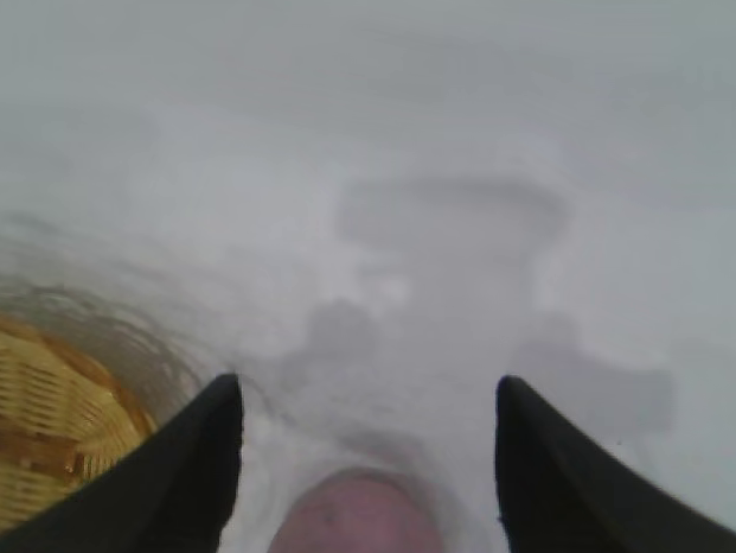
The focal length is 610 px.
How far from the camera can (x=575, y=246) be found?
241 mm

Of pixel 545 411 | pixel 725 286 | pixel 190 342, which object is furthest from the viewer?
pixel 190 342

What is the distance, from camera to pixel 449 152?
24.9 centimetres

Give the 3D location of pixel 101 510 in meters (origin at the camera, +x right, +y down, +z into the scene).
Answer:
(-0.032, 0.028, 0.076)

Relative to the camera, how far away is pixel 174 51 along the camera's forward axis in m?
0.268

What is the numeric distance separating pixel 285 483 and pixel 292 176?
129 millimetres

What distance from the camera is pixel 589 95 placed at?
24.2 centimetres

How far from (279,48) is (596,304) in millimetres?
170

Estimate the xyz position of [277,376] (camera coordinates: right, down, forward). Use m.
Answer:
(-0.038, 0.042, 0.257)

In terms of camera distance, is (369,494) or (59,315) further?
(59,315)

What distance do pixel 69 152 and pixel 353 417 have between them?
0.565 ft

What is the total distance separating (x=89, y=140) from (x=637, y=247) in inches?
9.32

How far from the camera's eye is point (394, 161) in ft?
0.827

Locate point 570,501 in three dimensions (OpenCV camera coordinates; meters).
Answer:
(0.028, 0.031, 0.084)

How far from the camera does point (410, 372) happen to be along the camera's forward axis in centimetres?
24.9

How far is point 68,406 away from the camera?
0.252 meters

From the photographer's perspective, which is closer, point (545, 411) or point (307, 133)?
point (545, 411)

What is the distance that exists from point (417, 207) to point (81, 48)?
16.9cm

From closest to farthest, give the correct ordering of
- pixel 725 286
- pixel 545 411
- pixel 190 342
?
pixel 545 411
pixel 725 286
pixel 190 342

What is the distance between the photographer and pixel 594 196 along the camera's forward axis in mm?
240

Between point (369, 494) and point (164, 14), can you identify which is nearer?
point (369, 494)

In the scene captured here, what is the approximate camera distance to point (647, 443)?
9.26 inches

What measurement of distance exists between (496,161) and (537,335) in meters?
0.072
